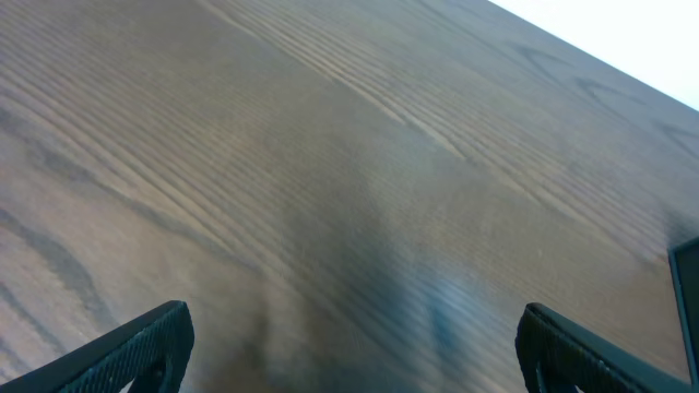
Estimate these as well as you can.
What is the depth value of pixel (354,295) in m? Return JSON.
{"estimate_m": 0.213}
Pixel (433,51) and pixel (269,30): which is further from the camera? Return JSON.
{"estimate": "pixel (433,51)"}
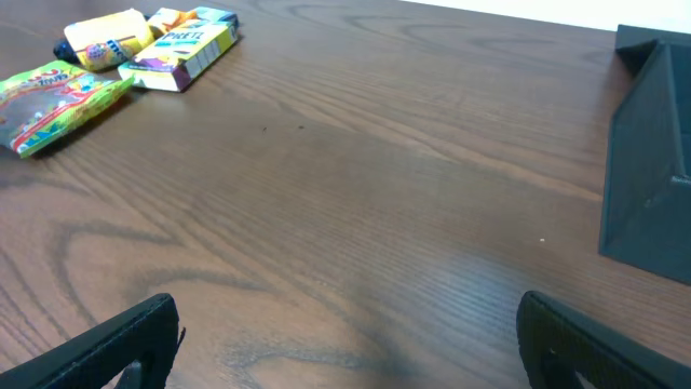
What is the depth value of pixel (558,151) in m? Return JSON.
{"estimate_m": 0.320}
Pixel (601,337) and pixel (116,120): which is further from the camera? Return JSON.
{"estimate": "pixel (116,120)"}
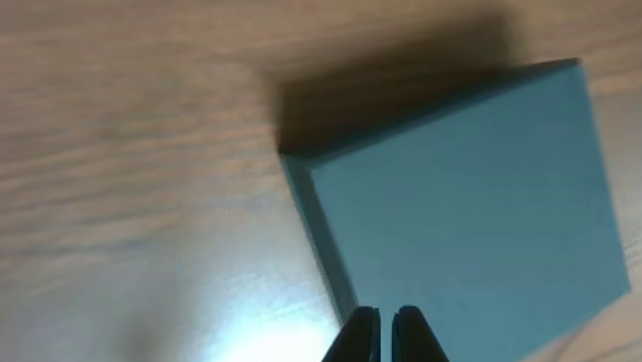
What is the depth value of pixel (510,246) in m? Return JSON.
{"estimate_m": 0.331}
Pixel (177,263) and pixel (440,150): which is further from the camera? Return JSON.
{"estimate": "pixel (177,263)"}
